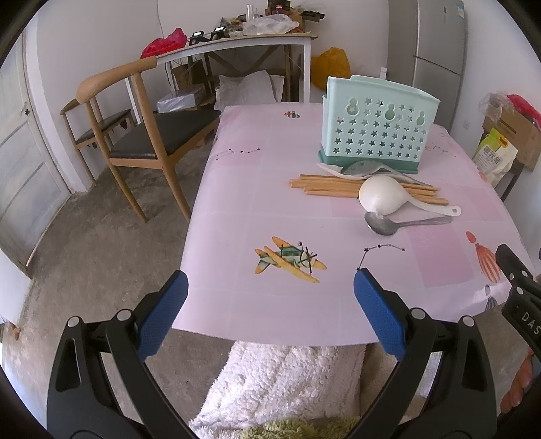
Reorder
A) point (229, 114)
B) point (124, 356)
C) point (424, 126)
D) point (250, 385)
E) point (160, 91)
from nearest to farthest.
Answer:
point (124, 356), point (250, 385), point (424, 126), point (229, 114), point (160, 91)

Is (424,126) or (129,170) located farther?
(129,170)

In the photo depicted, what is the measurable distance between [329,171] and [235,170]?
14.3cm

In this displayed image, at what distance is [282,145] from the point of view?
14.14 inches

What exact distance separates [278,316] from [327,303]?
4.5cm

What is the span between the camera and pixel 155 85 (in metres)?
1.469

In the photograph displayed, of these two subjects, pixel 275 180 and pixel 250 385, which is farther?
pixel 275 180

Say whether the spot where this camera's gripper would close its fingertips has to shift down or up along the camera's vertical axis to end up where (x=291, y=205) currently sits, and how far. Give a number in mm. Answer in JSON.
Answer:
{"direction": "up", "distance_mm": 47}

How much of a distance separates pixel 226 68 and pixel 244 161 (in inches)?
72.13

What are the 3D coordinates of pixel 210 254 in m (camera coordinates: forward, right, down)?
(0.210, -0.065, 0.042)

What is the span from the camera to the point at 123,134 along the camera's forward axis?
124.6 cm

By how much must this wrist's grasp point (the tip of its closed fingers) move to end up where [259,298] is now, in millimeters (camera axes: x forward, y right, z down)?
(46, -11, 41)

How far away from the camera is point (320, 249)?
0.210 m

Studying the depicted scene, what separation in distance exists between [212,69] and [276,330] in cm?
231.5

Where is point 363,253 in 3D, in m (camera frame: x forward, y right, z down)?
(0.203, 0.097, 0.040)

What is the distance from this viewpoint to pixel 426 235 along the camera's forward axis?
21.0 cm

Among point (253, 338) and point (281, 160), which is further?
point (281, 160)

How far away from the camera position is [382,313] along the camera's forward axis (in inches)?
2.81

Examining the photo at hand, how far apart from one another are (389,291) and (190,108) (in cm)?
142.7

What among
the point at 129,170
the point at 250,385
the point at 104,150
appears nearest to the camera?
the point at 250,385

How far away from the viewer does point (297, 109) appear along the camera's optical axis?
0.505 meters

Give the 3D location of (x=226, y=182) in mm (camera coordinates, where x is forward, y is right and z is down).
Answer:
(293, -65, -48)

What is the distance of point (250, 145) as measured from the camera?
0.366 metres

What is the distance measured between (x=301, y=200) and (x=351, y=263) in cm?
10.3

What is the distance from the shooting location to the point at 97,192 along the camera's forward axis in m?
1.123

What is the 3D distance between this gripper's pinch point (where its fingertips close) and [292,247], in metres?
0.086

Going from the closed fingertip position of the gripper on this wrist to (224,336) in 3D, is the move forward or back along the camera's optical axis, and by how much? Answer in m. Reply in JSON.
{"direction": "forward", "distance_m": 0.022}
